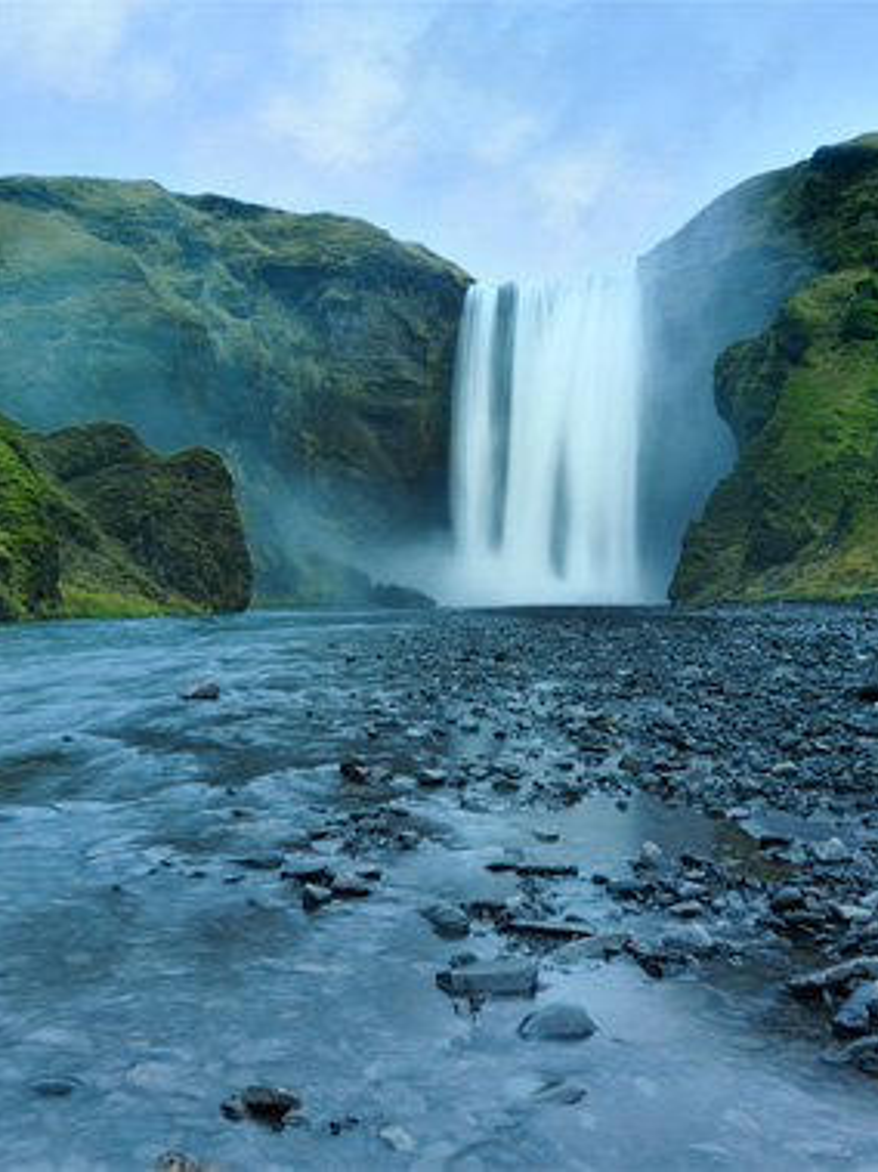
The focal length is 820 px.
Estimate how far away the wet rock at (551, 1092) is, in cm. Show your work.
Edge pixels: (524, 1098), (584, 1098)
Physical size ≈ 28.9 cm
Apparent size = 584 - 524 = 60 px
Depth = focal length * physical size / apparent size = 820 * 28.9 / 60 = 395.0 cm
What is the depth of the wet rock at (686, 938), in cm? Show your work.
Edge pixels: (661, 939), (720, 949)
Physical size ≈ 41.2 cm
Apparent size = sqrt((720 - 661)^2 + (949 - 939)^2) = 60 px
Depth = focal length * physical size / apparent size = 820 * 41.2 / 60 = 563.1 cm
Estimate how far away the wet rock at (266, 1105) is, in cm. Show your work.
Edge pixels: (225, 1100), (299, 1111)
Physical size ≈ 35.7 cm
Apparent size = sqrt((299 - 225)^2 + (1111 - 1100)^2) = 75 px
Depth = focal length * physical size / apparent size = 820 * 35.7 / 75 = 390.3 cm
